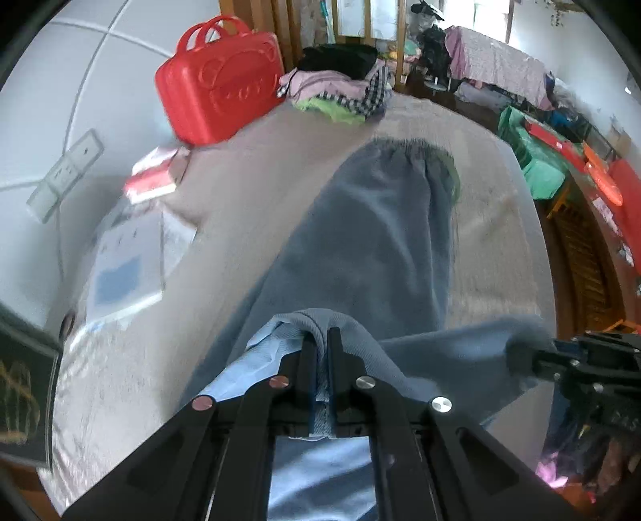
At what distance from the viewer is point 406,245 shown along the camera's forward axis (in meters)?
0.27

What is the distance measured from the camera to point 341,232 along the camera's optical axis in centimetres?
28.7

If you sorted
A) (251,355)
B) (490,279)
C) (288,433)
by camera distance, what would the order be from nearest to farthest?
(288,433) < (251,355) < (490,279)

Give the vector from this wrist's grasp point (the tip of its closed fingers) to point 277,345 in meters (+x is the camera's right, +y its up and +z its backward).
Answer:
(-0.024, -0.007, -0.001)

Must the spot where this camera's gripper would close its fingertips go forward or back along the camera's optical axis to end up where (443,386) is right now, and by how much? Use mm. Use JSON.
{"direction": "forward", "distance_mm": 22}

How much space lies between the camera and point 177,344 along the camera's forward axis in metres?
0.24

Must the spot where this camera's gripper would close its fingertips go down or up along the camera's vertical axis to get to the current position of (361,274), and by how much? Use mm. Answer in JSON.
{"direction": "up", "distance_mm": 30}

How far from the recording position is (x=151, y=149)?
1.746 ft

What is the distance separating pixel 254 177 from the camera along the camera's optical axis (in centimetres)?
37.8

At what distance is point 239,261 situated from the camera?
0.968 ft

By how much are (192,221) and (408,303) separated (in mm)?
321

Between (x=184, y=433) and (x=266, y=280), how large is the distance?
221 millimetres

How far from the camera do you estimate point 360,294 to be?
250 mm

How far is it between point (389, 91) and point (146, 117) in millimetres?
680

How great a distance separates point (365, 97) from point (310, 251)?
38.1 cm

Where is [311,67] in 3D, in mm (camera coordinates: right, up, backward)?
(-21, 430, -395)

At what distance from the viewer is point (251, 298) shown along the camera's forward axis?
0.27m

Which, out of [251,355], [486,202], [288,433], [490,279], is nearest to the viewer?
[288,433]

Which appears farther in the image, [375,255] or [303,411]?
[375,255]

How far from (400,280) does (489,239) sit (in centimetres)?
17.8

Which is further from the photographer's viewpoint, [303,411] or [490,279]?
[490,279]

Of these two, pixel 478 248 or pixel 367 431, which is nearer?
pixel 367 431

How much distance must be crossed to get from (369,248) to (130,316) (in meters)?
0.33

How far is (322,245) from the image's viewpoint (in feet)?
0.93

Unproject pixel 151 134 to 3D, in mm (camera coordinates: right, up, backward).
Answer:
(-492, 392, -509)

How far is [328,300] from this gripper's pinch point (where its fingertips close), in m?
0.12

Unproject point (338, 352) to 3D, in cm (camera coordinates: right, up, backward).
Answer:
(0.7, -3.4, -9.9)
